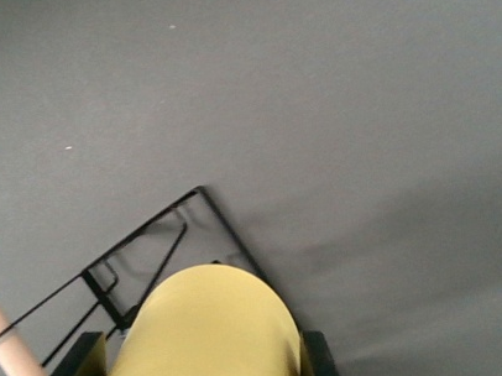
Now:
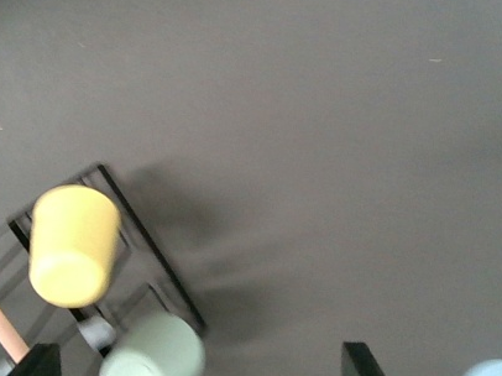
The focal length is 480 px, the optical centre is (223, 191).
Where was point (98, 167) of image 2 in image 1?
[196, 190]
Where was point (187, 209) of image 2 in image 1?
[324, 243]
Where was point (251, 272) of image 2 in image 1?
[422, 332]
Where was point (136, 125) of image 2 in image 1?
[249, 128]
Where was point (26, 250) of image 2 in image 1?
[105, 309]
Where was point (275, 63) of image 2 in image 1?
[450, 19]
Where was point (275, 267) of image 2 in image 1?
[459, 324]
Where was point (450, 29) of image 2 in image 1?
out of view
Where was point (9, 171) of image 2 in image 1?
[82, 204]
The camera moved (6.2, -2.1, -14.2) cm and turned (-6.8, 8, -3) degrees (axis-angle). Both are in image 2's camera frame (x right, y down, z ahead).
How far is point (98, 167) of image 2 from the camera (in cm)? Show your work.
Same point in image 1: (196, 190)
Lens distortion: small
Without the rotation = (196, 190) rotated by (6.8, -8, 3) degrees = (129, 129)
Shift in y = 129 - 167 = -38 px
Pixels from centre = 129 - 191 = -62 px
Depth = (focal length * move down - pixels from centre * move ahead) / shift = (480 * (-2.1) - (-62) * (-14.2)) / (-38) = (-1008 - 880.4) / (-38) = -1888.4 / (-38) = 49.7 cm
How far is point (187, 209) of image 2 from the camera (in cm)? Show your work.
Same point in image 1: (324, 243)
Lens distortion: small
Without the rotation = (324, 243) rotated by (6.8, -8, 3) degrees = (254, 189)
Shift in x = 254 - 187 = 67 px
Pixels from centre = 254 - 223 = 31 px
Depth = (focal length * move right - pixels from centre * move ahead) / shift = (480 * 6.2 - 31 * (-14.2)) / 67 = (2976 - (-440.2)) / 67 = 3416.2 / 67 = 51.0 cm
